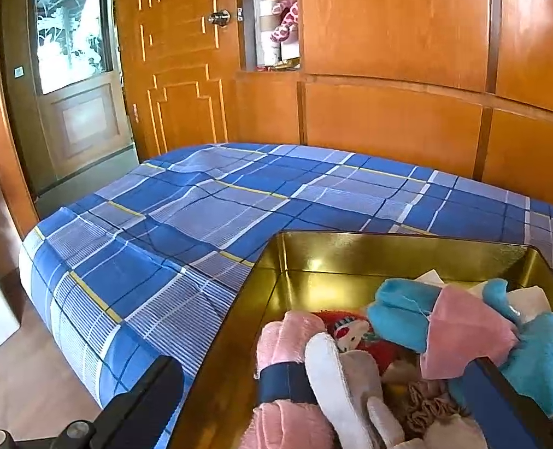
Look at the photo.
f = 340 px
[request] By how much does the camera's distance to the spot at x=491, y=105 exceed its distance to the gold tray near x=353, y=271?
[reply] Around 12.3cm deeper.
[request] Find the difference in distance from the camera, the pink towel roll near x=282, y=424 versus the spot at x=504, y=416.
[reply] The pink towel roll near x=282, y=424 is 9.8cm farther back.
[request] is the camera less than 100cm away from the spot at x=521, y=150
(yes/no)
[reply] Yes
[request] Camera-to-spot at x=539, y=198 range?
[reply] Approximately 45.9cm.
[request] How far back from the lens is the spot at x=62, y=318?
[reply] Roughly 36.1cm from the viewpoint.
[request] The spot at x=519, y=358 and the spot at x=98, y=361: which is further from the camera?
[reply] The spot at x=98, y=361 lies farther out.
